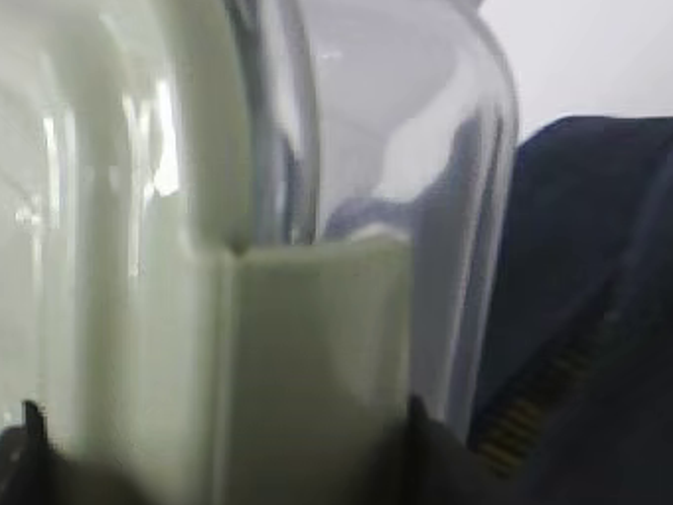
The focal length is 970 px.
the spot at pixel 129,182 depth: 9.4 cm.
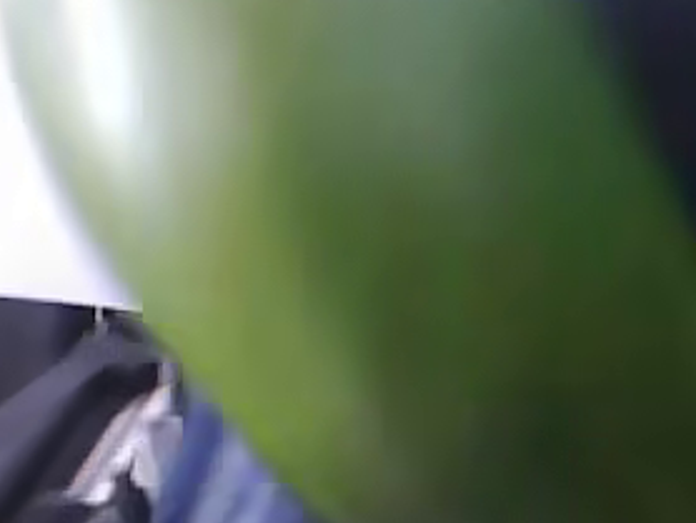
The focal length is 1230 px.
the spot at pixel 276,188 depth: 9.5 cm.
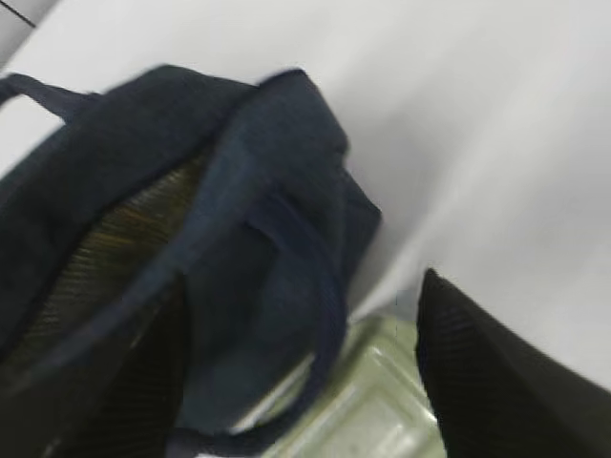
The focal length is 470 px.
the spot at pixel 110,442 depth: 7.4 cm.
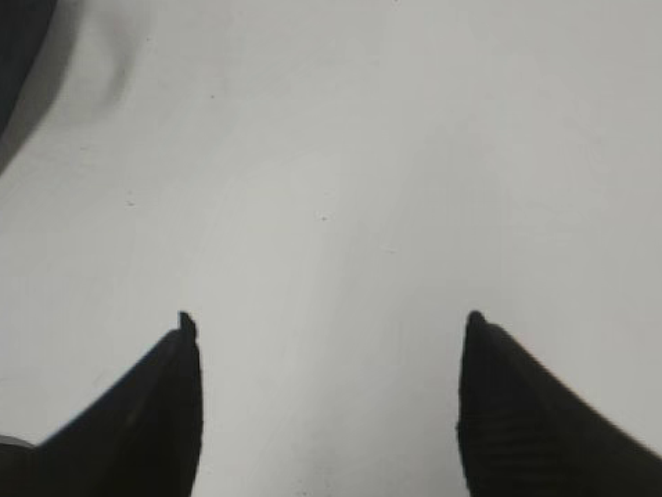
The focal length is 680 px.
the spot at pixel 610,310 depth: 37.6 cm.
